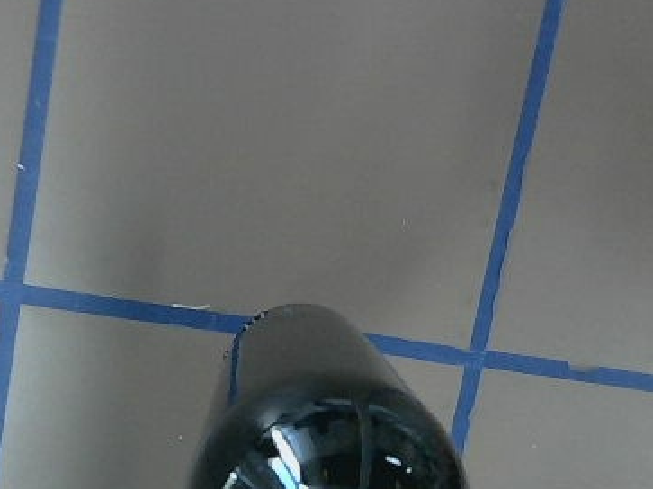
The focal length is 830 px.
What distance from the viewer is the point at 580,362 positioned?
46.1 centimetres

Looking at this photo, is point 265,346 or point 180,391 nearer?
point 265,346

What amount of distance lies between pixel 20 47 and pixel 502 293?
0.271 meters

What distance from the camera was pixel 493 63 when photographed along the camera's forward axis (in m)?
0.437

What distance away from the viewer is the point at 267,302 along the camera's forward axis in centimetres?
42.4

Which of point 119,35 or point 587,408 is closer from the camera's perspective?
point 119,35

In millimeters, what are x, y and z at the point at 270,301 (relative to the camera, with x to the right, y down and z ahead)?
(-29, 29, 424)

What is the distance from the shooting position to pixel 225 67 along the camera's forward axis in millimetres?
410

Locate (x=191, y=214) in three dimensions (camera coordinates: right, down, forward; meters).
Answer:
(-0.067, -0.015, 0.413)

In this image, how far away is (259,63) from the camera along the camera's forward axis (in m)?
0.413

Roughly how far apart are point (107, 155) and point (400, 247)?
15.4 cm

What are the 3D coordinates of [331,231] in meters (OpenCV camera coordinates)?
(0.003, -0.007, 0.427)

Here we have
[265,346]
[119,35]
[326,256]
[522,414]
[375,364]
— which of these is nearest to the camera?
[375,364]

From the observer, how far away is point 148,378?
16.36 inches

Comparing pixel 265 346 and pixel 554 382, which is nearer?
pixel 265 346

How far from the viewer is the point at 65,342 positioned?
1.332ft

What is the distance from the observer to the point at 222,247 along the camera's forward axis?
0.417 meters

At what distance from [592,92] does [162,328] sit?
0.254 m

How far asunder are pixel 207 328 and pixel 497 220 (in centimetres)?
16.2

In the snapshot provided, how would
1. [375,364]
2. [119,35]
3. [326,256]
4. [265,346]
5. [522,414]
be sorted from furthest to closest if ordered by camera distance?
[522,414] → [326,256] → [119,35] → [265,346] → [375,364]

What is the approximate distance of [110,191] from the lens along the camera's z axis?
404 millimetres

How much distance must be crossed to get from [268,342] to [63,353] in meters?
0.166

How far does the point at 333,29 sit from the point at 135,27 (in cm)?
9.5
